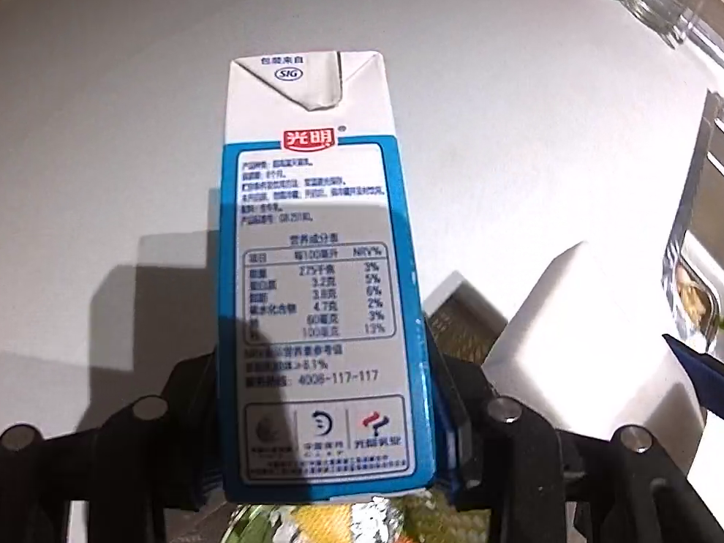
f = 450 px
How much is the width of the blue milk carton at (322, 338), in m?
0.037 meters
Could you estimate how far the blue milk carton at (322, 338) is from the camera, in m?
0.078 meters
